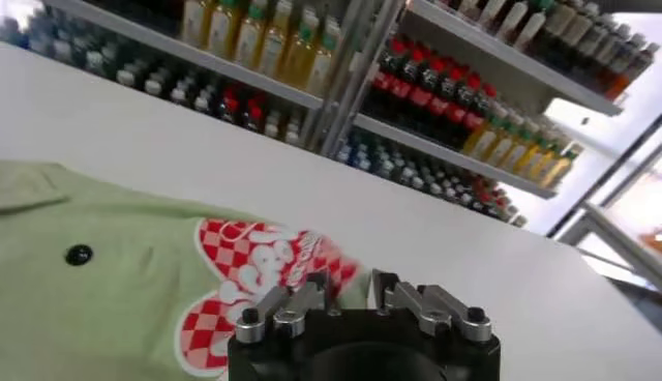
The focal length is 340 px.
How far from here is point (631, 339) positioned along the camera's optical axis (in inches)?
20.62

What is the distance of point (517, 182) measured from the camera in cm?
126.0

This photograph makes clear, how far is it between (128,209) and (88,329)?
4.47 inches

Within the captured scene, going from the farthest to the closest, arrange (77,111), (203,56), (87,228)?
(203,56)
(77,111)
(87,228)

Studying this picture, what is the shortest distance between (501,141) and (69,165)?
3.992ft

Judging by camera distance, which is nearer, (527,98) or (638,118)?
(527,98)

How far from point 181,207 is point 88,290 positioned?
0.334 ft

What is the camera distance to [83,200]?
29.2 cm

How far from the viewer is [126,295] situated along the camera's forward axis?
9.51 inches

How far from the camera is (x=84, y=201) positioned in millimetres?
292

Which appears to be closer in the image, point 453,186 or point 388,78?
point 388,78

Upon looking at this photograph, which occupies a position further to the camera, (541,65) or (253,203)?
(541,65)

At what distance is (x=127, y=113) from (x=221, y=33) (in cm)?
59.5

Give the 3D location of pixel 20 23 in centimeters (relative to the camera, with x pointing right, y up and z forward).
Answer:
(-89.1, 49.4, 97.4)

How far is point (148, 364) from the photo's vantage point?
21.7 cm

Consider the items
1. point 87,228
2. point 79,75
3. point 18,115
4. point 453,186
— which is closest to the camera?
point 87,228

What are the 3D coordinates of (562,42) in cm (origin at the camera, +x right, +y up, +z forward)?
(73.1, 48.3, 106.9)

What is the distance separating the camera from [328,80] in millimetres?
1014

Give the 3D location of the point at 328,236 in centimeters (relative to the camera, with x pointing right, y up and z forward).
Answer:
(-0.3, -4.8, 40.6)

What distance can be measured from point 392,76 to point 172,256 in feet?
2.99

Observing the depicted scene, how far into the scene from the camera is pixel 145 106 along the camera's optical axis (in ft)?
1.49

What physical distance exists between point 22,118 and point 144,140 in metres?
0.11

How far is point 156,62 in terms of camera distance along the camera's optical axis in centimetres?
110.5
